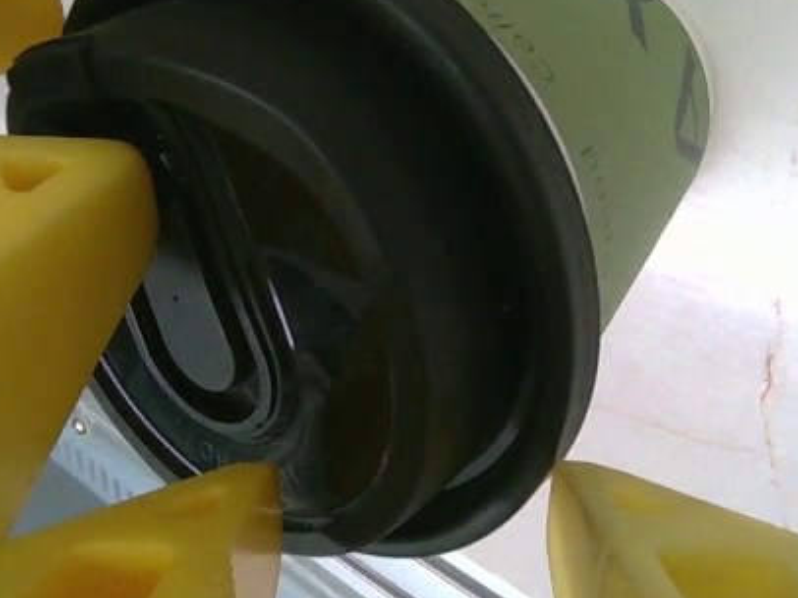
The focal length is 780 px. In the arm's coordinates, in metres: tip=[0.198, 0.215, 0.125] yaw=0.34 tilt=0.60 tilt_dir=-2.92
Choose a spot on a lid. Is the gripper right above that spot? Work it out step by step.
Lid: pixel (370, 205)
Spot straight below the gripper: (416, 500)
Error right in the image ≈ -0.001 m
Error up in the image ≈ 0.041 m
Image right, in the arm's axes = (cos(yaw), sin(yaw)) = (cos(0.34), sin(0.34)) = (0.943, 0.333)
Image up, in the arm's axes = (-sin(yaw), cos(yaw)) = (-0.333, 0.943)
Move = error right × image right + error up × image up = -0.001 × (0.943, 0.333) + 0.041 × (-0.333, 0.943) = (-0.015, 0.038) m
New position = tip + move = (0.198, 0.215) + (-0.015, 0.038) = (0.183, 0.253) m
Distance to move = √((-0.015)² + 0.038²) = 0.041 m
Lined up (within 0.02 m)? 0.041 ≥ 0.02, so no
